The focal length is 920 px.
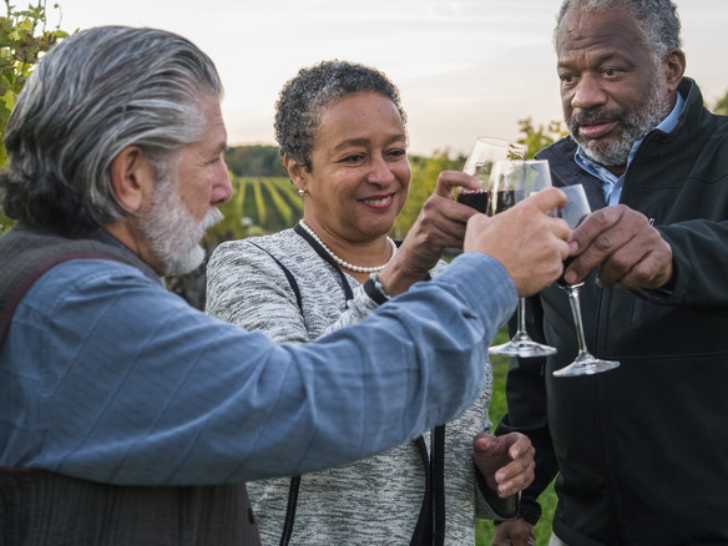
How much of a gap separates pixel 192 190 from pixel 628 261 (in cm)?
103

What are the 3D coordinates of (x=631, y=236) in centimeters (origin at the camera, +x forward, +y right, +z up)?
(220, 64, 9)

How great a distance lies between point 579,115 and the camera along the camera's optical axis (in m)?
3.16

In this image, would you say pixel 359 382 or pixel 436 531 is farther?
pixel 436 531

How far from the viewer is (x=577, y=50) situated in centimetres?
313

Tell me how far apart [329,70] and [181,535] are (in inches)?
68.2

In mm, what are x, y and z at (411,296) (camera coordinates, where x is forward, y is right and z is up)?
(1758, 92, -44)

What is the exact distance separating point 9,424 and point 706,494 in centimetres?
212

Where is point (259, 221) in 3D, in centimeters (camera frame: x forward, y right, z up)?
(4205, -479, 238)

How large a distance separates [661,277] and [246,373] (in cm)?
115

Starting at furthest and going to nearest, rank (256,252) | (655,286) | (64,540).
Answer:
(256,252) > (655,286) > (64,540)

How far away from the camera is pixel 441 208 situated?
2.32 meters

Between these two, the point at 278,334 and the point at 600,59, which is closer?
the point at 278,334

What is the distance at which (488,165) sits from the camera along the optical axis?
89.9 inches

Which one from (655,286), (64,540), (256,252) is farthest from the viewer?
(256,252)

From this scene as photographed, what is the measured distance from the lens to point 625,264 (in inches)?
85.9

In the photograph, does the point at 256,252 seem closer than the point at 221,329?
No

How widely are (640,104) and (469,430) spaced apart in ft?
4.11

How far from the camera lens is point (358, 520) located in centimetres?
256

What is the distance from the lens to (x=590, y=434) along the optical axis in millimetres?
2998

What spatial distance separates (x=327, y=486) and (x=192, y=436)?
3.51ft

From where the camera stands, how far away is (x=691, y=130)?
3.08 meters

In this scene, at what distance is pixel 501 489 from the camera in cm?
268
